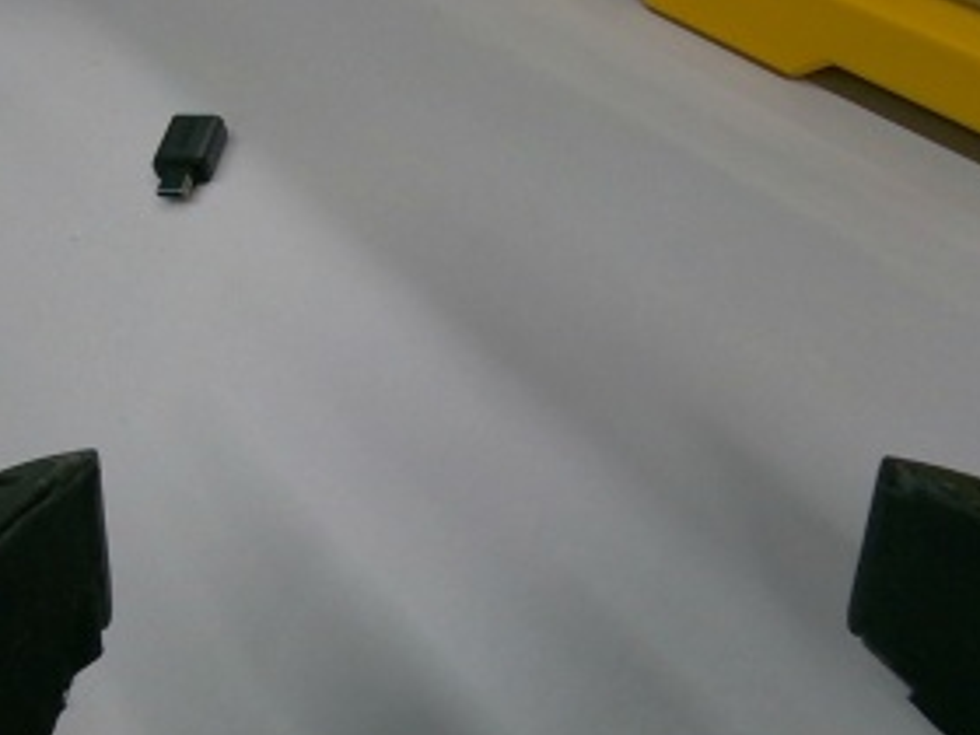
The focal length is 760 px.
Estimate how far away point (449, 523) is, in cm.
14.3
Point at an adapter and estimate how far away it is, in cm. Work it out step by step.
Location: (190, 152)
Endpoints: (155, 157), (218, 157)
Span in the image = 218 − 155 = 63 px
Real span ≈ 1.6 cm
Distance from the camera = focal length × real span ÷ span in the image = 760 × 1.6 ÷ 63 = 19.3 cm
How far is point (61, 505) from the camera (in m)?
0.078
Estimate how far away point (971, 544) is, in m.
0.074
